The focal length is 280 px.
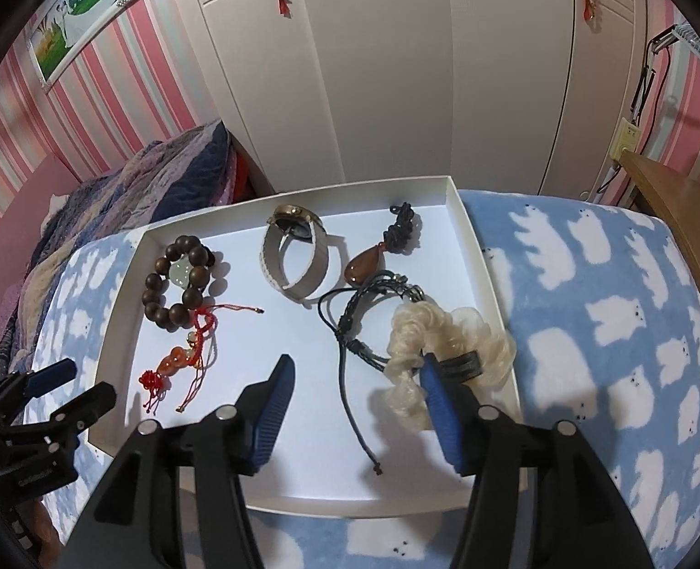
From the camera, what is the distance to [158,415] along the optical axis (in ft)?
0.583

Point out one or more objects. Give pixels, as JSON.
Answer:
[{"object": "fluffy cream scrunchie", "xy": [450, 336]}]

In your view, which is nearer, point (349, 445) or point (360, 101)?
point (349, 445)

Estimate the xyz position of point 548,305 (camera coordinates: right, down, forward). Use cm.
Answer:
(15.1, 1.6, 17.6)

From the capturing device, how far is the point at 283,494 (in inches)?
5.56

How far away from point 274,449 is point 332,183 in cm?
102.4

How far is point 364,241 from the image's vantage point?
23.4 cm

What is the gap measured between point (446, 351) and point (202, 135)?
1.336 meters

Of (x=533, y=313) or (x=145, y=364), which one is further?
(x=145, y=364)

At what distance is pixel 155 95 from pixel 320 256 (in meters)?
1.892

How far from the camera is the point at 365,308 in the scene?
0.203 m

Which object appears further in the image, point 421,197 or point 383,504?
point 421,197

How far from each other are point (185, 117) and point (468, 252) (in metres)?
1.870

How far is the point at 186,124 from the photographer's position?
134.5 centimetres

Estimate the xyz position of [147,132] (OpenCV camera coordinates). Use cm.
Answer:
(-139.4, -103.7, 133.8)

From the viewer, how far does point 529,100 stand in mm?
625

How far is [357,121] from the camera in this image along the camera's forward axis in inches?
32.22

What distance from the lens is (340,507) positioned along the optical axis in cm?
12.4
